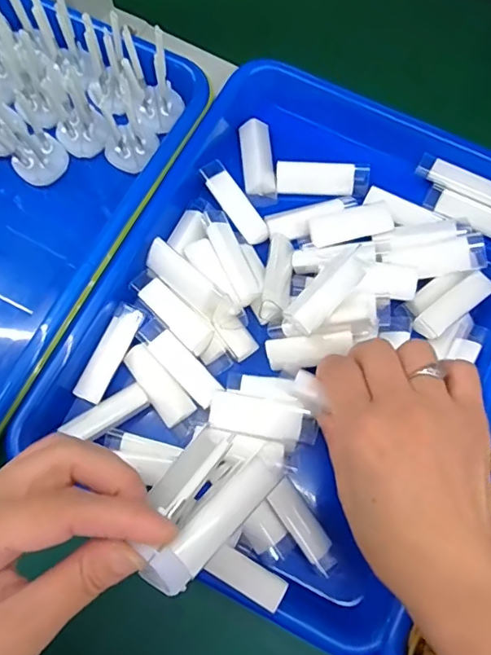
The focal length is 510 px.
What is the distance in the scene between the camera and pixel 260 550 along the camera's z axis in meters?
0.298

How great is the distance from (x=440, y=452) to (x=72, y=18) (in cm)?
36.5

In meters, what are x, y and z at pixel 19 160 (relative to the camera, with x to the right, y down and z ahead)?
(-0.154, -0.114, 0.349)

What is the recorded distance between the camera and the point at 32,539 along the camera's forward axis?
187mm

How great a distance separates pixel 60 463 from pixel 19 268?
0.186m

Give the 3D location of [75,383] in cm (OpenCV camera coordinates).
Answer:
(-10.7, 3.5, 32.1)

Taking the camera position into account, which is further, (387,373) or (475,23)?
(475,23)

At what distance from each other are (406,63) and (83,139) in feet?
1.640

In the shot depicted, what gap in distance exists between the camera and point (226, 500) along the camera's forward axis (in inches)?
8.76

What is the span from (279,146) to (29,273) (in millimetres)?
199

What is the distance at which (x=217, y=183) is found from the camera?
35.5cm

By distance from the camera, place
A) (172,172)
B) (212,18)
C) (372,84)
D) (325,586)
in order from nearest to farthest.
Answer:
(325,586), (172,172), (212,18), (372,84)

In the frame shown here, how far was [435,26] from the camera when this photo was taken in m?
0.644

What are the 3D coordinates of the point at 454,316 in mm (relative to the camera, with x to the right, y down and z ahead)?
(134, -7, 324)

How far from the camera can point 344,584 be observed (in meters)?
0.298

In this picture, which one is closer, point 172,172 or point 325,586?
point 325,586

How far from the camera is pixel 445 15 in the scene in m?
0.635

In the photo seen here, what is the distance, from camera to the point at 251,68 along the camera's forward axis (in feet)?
1.216

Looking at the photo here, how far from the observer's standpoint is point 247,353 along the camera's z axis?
0.333m

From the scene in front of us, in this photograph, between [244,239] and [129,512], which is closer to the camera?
[129,512]

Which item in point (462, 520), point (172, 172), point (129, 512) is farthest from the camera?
point (172, 172)

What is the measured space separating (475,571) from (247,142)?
303mm

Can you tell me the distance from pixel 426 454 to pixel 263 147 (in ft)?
0.803
